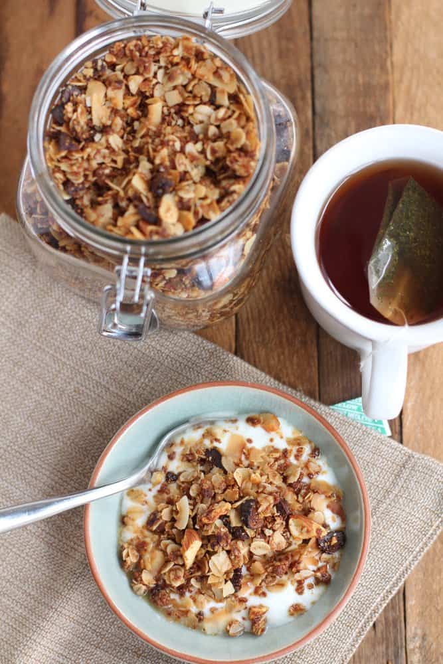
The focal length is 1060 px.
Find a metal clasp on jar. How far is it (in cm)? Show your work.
Position in the image: (129, 304)
Edge pixels: (124, 340), (142, 256)
Span in pixels = √((142 - 124)² + (340 - 256)²) = 86 px
True span ≈ 3.4 cm
Depth = focal length × true span / span in pixels = 1060 × 3.4 / 86 = 41.9 cm
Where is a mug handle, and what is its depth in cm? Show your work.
Position in the image: (384, 380)
Edge pixels: (380, 419), (388, 341)
Span in pixels = √((388 - 380)² + (419 - 341)²) = 78 px
True span ≈ 3.3 cm
Depth = focal length × true span / span in pixels = 1060 × 3.3 / 78 = 44.8 cm
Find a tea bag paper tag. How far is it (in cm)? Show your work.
Position in the image: (360, 416)
Edge pixels: (335, 404), (390, 432)
Span in pixels = √((390 - 335)² + (432 - 404)²) = 62 px
True span ≈ 3.1 cm
Depth = focal length × true span / span in pixels = 1060 × 3.1 / 62 = 53.0 cm
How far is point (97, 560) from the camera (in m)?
0.489
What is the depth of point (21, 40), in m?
0.553
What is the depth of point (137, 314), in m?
0.418
